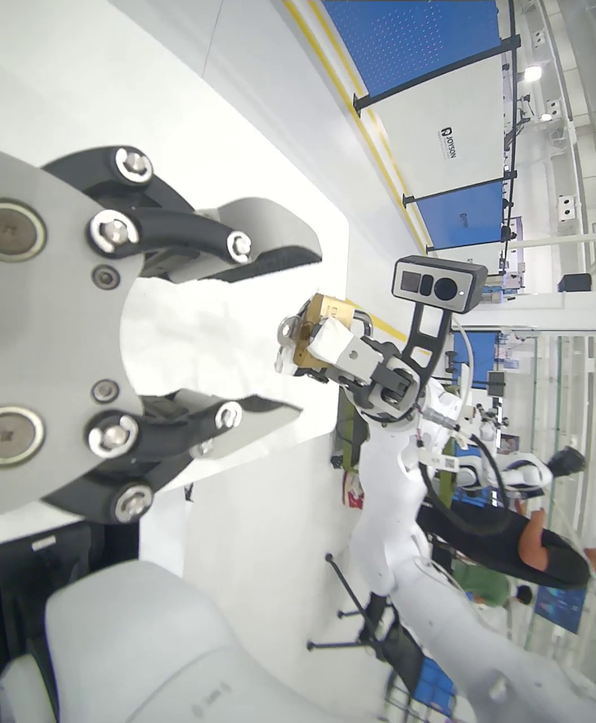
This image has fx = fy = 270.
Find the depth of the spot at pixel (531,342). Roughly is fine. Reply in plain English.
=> The spot at pixel (531,342) sits about 16 ft away.
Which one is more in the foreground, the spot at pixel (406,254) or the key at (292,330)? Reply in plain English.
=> Looks like the key at (292,330).
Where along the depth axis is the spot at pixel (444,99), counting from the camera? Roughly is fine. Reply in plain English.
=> Estimated at 6 ft.
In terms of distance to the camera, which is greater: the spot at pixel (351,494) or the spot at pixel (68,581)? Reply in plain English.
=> Looks like the spot at pixel (351,494).
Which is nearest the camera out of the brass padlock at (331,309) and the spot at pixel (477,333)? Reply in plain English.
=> The brass padlock at (331,309) is closer to the camera.
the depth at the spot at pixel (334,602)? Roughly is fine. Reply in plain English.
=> Roughly 7 ft.
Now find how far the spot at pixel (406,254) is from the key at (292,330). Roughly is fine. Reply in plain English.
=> Just about 12 ft.
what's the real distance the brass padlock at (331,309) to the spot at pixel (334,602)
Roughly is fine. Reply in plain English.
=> Close to 10 ft.
